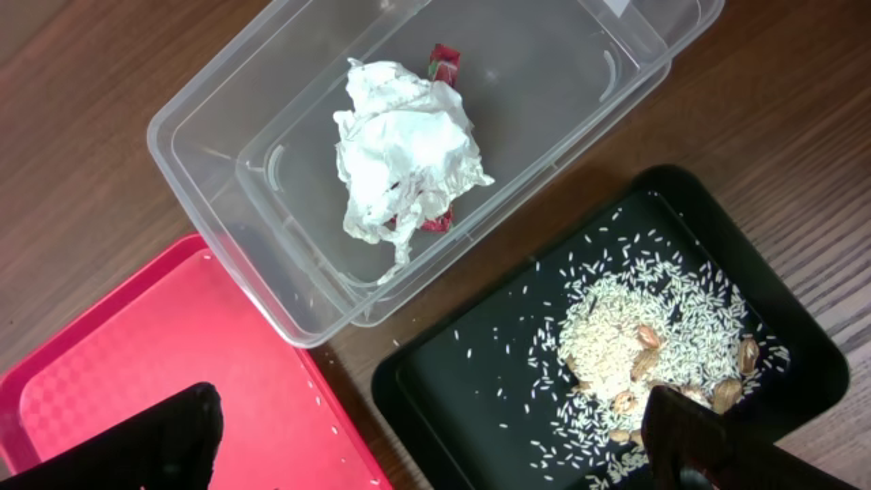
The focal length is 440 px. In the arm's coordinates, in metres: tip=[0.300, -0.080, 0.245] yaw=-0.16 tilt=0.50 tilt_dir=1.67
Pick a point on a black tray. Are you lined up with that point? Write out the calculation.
Black tray: pixel (442, 409)
Going straight down, the gripper lands at: (476, 306)
Error right in the image ≈ -0.027 m
Error up in the image ≈ -0.082 m
Image right, in the arm's axes = (cos(yaw), sin(yaw)) = (cos(-0.16), sin(-0.16)) = (0.987, -0.159)
Image up, in the arm's axes = (-sin(yaw), cos(yaw)) = (0.159, 0.987)
Move = error right × image right + error up × image up = -0.027 × (0.987, -0.159) + (-0.082) × (0.159, 0.987) = (-0.040, -0.077) m
Goal = tip + move = (0.300, -0.080) + (-0.040, -0.077) = (0.260, -0.157) m
Length of the move = √((-0.040)² + (-0.077)²) = 0.087 m
Lined up (within 0.02 m)? 0.087 ≥ 0.02, so no
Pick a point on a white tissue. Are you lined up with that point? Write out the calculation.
White tissue: pixel (410, 158)
Going straight down, the gripper lands at: (476, 306)
Error right in the image ≈ -0.047 m
Error up in the image ≈ 0.107 m
Image right, in the arm's axes = (cos(yaw), sin(yaw)) = (cos(-0.16), sin(-0.16)) = (0.987, -0.159)
Image up, in the arm's axes = (-sin(yaw), cos(yaw)) = (0.159, 0.987)
Move = error right × image right + error up × image up = -0.047 × (0.987, -0.159) + 0.107 × (0.159, 0.987) = (-0.029, 0.113) m
Goal = tip + move = (0.300, -0.080) + (-0.029, 0.113) = (0.271, 0.033) m
Length of the move = √((-0.029)² + 0.113²) = 0.117 m
Lined up (within 0.02 m)? 0.117 ≥ 0.02, so no
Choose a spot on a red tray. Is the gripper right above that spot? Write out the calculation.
Red tray: pixel (177, 332)
Going straight down, the gripper lands at: (476, 306)
Error right in the image ≈ -0.263 m
Error up in the image ≈ -0.030 m
Image right, in the arm's axes = (cos(yaw), sin(yaw)) = (cos(-0.16), sin(-0.16)) = (0.987, -0.159)
Image up, in the arm's axes = (-sin(yaw), cos(yaw)) = (0.159, 0.987)
Move = error right × image right + error up × image up = -0.263 × (0.987, -0.159) + (-0.030) × (0.159, 0.987) = (-0.264, 0.012) m
Goal = tip + move = (0.300, -0.080) + (-0.264, 0.012) = (0.036, -0.068) m
Length of the move = √((-0.264)² + 0.012²) = 0.264 m
Lined up (within 0.02 m)? 0.264 ≥ 0.02, so no
